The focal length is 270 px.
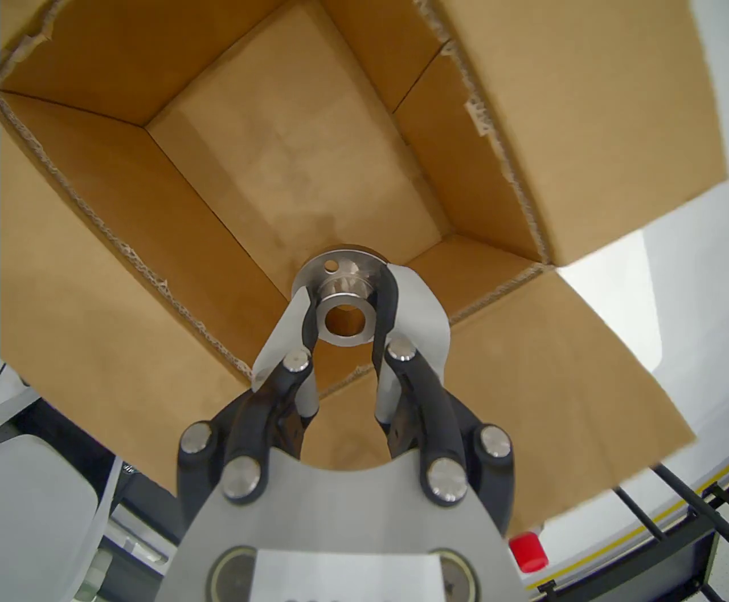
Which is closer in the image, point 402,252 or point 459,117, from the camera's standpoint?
point 459,117

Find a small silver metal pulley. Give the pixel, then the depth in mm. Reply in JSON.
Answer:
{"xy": [342, 299], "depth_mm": 119}

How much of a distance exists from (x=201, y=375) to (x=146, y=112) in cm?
26.3

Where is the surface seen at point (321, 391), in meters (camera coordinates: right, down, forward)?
(-0.027, 0.079, 0.212)

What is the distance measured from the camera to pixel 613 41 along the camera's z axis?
0.12 m

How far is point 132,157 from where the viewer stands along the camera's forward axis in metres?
0.23

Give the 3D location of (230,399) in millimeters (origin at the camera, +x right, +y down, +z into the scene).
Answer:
(-94, 82, 202)

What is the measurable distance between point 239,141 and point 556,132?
0.28 meters

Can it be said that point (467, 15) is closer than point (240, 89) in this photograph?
Yes

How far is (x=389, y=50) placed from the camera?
19.3 cm

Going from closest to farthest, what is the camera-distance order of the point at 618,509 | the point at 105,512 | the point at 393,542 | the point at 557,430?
1. the point at 393,542
2. the point at 557,430
3. the point at 105,512
4. the point at 618,509

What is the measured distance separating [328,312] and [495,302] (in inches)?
5.03

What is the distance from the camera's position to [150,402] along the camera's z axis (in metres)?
0.19

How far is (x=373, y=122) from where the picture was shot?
27.8 cm

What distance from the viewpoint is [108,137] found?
211mm

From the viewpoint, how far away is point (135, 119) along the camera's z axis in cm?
25.3

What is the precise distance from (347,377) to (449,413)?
5.77 inches

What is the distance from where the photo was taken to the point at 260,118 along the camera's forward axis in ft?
0.90
